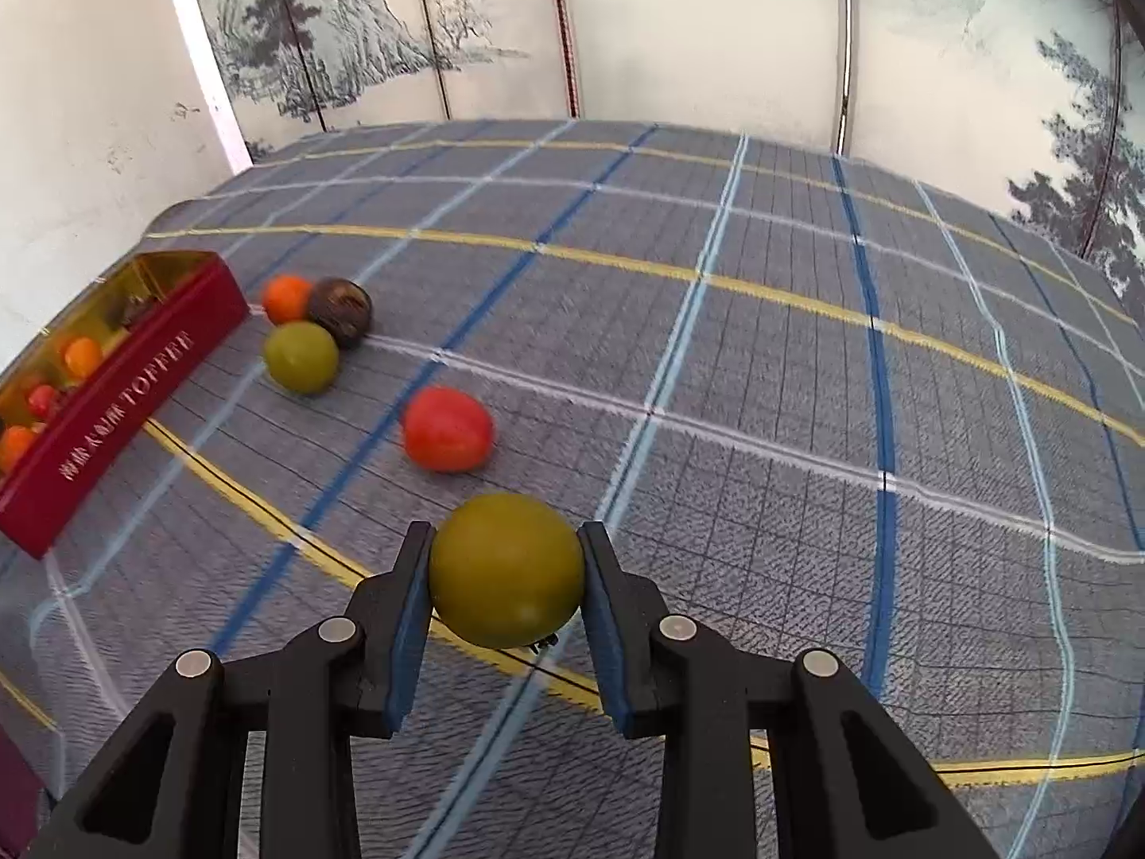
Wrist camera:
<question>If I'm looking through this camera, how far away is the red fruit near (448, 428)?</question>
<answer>0.173 m</answer>
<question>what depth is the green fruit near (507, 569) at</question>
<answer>0.097 m</answer>
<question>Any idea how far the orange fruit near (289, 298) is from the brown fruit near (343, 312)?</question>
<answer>0.040 m</answer>
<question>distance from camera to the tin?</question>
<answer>0.219 m</answer>
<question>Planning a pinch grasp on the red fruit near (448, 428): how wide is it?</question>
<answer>0.035 m</answer>
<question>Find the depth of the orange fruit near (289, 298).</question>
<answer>0.247 m</answer>
